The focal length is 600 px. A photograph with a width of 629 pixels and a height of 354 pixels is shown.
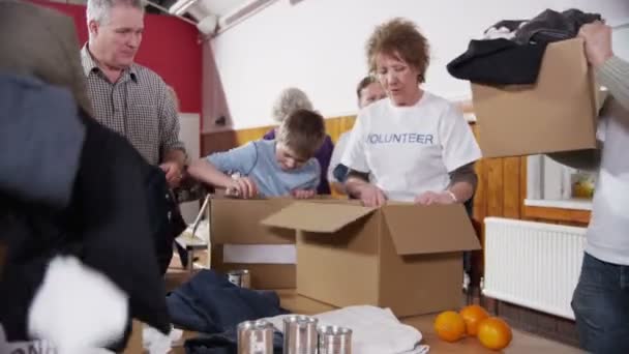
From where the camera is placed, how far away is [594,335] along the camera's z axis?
156cm

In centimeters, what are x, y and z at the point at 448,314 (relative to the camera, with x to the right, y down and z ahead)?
(27, 27, 119)

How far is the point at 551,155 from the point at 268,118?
4.89 metres

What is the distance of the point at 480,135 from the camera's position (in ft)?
4.93

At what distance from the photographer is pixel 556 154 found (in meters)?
1.74

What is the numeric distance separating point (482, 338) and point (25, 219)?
894 millimetres

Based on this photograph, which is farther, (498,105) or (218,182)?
(218,182)

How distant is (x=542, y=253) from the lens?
3166mm

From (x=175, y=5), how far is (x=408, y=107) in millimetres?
5900

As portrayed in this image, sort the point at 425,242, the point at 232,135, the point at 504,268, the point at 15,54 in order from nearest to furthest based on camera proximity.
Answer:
the point at 15,54 → the point at 425,242 → the point at 504,268 → the point at 232,135

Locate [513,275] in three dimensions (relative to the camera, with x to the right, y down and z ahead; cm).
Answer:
(111, 55, 334)

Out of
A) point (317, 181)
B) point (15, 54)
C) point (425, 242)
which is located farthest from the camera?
point (317, 181)

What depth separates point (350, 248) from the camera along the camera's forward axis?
4.67 feet

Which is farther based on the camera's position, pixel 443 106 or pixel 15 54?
pixel 443 106

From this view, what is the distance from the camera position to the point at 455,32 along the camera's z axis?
12.3ft

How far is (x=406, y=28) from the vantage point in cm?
184

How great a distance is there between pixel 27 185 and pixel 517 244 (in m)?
3.15

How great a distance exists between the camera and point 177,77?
787 centimetres

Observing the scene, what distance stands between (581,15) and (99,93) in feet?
4.49

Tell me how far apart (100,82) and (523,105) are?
1.23m

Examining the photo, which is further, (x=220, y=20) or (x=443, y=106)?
(x=220, y=20)

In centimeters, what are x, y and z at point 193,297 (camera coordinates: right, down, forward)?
(-25, 25, 124)

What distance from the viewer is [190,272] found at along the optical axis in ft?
5.67
